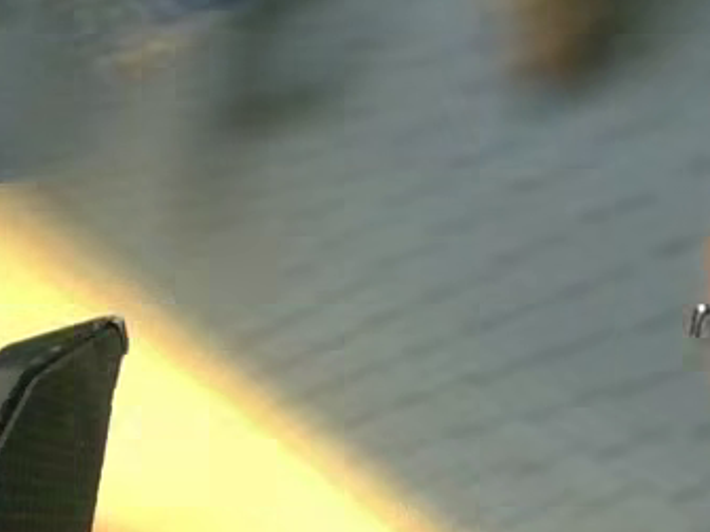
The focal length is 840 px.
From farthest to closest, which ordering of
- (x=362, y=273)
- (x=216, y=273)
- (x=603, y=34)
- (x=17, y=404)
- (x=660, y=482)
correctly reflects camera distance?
(x=216, y=273)
(x=362, y=273)
(x=660, y=482)
(x=603, y=34)
(x=17, y=404)

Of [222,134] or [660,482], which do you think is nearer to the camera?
[660,482]

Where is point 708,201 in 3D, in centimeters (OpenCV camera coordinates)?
(9.4, -1.7, 22.2)

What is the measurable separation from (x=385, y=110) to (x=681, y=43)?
108 mm

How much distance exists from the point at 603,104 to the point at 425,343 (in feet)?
0.40

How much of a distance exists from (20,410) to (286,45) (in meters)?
0.25

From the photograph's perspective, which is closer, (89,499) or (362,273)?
(89,499)

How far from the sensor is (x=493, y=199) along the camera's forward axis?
27.2 cm

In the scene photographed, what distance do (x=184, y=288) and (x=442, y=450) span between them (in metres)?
0.17

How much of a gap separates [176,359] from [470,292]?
21.6 centimetres

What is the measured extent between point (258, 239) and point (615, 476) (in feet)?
0.58

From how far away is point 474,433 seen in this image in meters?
0.32

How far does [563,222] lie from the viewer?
0.844ft

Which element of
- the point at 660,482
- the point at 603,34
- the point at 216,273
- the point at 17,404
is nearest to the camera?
the point at 17,404

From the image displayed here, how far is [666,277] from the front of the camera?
0.24 metres

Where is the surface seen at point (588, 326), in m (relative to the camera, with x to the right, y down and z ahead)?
(0.074, 0.019, 0.265)

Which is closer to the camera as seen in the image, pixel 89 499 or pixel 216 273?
pixel 89 499

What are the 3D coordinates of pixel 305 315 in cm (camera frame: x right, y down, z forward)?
(-2.2, 2.2, 36.6)

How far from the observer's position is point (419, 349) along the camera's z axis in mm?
323

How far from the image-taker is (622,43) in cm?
21.8

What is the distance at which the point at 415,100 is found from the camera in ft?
0.92

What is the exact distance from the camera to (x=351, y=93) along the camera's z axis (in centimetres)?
29.7

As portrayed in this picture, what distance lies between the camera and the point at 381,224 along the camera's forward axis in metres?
0.31
